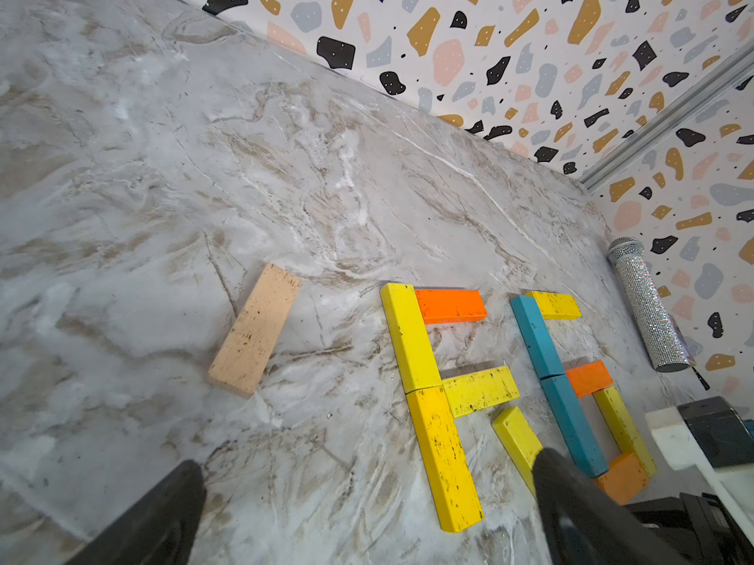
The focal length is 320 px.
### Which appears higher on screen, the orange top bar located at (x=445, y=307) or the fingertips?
The orange top bar located at (x=445, y=307)

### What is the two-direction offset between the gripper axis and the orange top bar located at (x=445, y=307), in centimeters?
Right 9 cm, down 6 cm

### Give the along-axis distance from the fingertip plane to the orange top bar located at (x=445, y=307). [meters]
Approx. 0.20 m

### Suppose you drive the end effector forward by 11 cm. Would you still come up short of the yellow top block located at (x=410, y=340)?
Yep

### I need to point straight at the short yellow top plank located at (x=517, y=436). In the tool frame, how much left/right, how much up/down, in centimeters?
Right 14 cm, down 14 cm

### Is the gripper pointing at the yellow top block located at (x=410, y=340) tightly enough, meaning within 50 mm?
Nope

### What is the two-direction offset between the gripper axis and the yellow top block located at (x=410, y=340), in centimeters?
Right 5 cm, down 6 cm

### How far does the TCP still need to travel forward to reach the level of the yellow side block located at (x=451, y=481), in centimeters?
Approx. 8 cm

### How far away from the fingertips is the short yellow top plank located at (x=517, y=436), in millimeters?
Approx. 236 mm

